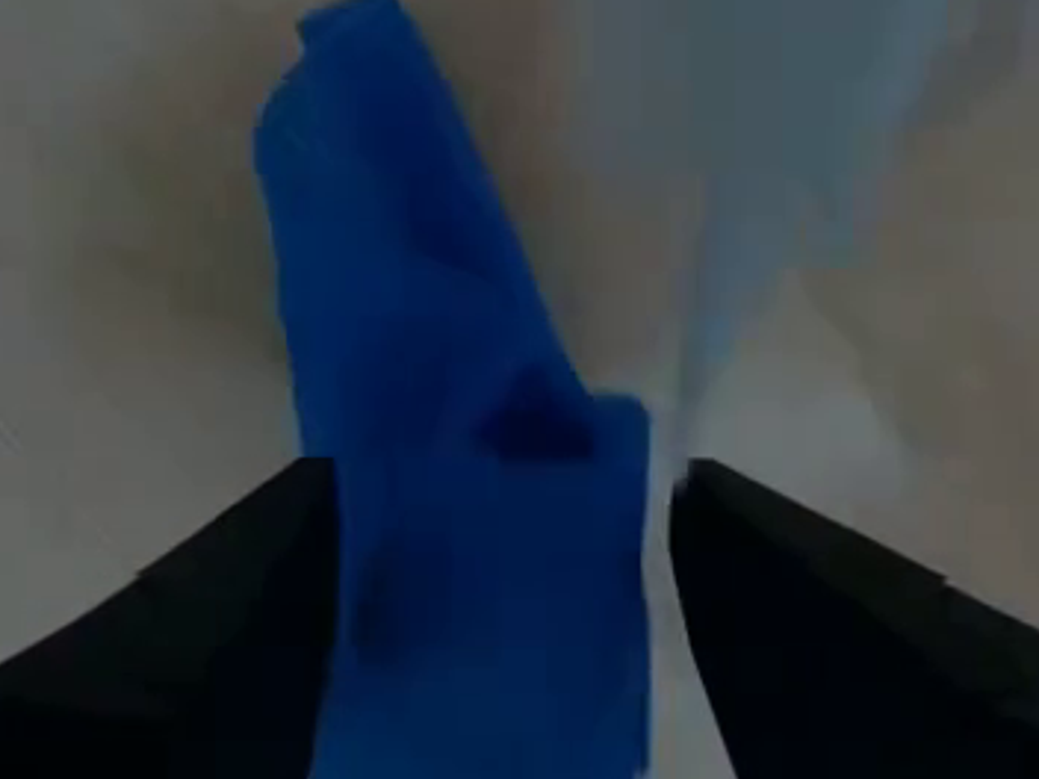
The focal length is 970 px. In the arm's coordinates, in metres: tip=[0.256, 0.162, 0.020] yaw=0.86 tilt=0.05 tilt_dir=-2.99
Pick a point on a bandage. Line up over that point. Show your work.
Bandage: at (450, 532)
Where the gripper would land: (507, 474)
Offset right in the picture ≈ -0.006 m
Offset up in the picture ≈ -0.007 m
Picture right, in the arm's axes = (cos(yaw), sin(yaw)) = (cos(0.86), sin(0.86)) = (0.652, 0.758)
Picture up, in the arm's axes = (-sin(yaw), cos(yaw)) = (-0.758, 0.652)
Move = offset right * picture right + offset up * picture up = -0.006 * (0.652, 0.758) + (-0.007) * (-0.758, 0.652) = (0.001, -0.009) m
Target = tip + move = (0.256, 0.162) + (0.001, -0.009) = (0.257, 0.153) m
Distance to move = sqrt(0.001^2 + (-0.009)^2) = 0.009 m
Lined up to begin with (within 0.02 m)? 0.009 < 0.02, so yes
